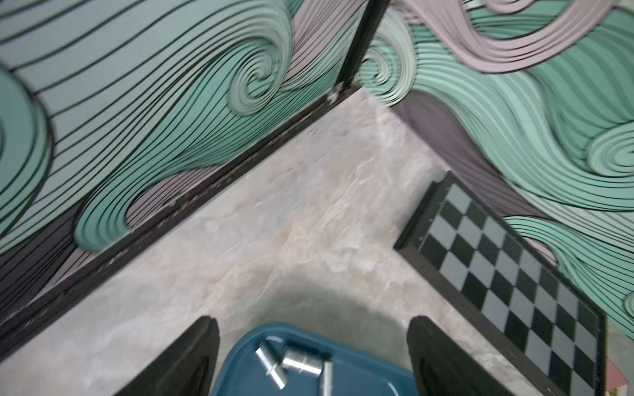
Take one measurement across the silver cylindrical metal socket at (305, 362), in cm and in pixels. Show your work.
True size ≈ 5.0 cm
Opposite edges: (283, 356), (322, 368)
Size in the image = √((322 − 283)² + (368 − 356)²) = 41 px
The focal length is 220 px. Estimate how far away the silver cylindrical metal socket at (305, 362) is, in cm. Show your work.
Distance = focal length × true size / size in the image = 220 × 5.0 / 41 = 26.8 cm
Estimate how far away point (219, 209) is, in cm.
30.9
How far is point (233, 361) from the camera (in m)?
0.232
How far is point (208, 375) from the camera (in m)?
0.086
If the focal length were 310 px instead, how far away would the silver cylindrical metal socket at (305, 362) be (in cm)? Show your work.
Distance = focal length × true size / size in the image = 310 × 5.0 / 41 = 37.8 cm
